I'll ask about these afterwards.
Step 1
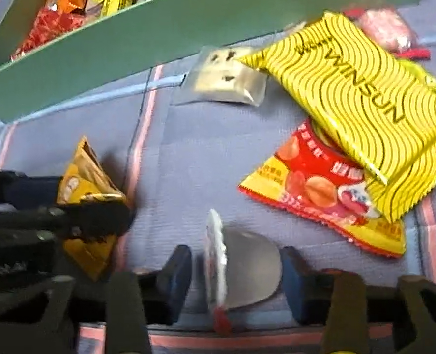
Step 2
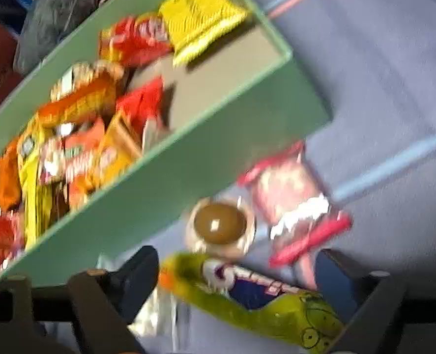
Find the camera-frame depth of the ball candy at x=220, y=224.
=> 19.6 cm.
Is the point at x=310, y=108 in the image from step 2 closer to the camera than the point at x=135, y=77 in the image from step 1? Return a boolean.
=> True
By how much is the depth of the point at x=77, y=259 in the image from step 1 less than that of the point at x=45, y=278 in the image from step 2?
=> 5.6 cm.
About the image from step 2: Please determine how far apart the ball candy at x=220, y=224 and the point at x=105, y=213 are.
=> 6.7 cm.
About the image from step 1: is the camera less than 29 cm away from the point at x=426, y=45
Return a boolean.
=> True
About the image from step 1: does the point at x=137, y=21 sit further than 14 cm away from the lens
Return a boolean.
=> True
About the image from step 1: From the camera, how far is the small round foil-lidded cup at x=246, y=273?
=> 15.7 cm.
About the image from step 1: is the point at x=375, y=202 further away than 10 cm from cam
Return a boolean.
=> True
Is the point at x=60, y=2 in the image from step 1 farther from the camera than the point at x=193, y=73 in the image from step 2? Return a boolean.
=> True
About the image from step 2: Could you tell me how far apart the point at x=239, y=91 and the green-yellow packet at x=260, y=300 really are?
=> 9.3 cm.
